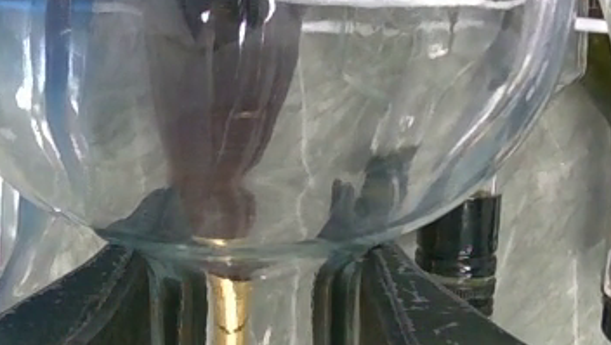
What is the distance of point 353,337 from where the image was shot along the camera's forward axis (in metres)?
0.128

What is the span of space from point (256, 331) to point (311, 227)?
0.021 m

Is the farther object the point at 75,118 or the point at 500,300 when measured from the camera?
the point at 500,300

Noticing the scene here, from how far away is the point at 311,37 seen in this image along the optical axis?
4.10 inches

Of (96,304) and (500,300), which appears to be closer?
(96,304)

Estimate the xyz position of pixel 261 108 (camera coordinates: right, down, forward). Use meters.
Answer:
(-0.006, -0.009, 0.106)

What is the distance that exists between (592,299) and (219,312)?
0.965ft

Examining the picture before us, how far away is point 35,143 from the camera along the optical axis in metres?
0.109

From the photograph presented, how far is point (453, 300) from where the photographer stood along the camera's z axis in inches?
3.83

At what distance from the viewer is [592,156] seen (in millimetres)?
358

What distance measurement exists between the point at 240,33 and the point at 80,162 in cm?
3.0

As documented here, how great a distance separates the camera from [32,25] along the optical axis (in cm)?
10.4

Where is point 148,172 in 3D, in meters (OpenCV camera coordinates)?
(-0.023, 0.000, 0.109)

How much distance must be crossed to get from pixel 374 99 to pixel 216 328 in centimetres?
4.5

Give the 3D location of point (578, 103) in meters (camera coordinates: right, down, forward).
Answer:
(0.128, -0.033, 0.350)

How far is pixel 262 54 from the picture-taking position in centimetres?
10.3

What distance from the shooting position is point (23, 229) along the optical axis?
0.864 ft

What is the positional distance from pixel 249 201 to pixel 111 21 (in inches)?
1.27

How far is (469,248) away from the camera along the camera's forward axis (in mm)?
266

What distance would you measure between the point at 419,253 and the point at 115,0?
19.4cm
